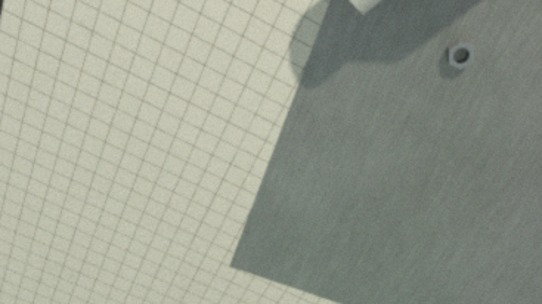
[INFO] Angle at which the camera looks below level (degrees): 64 deg
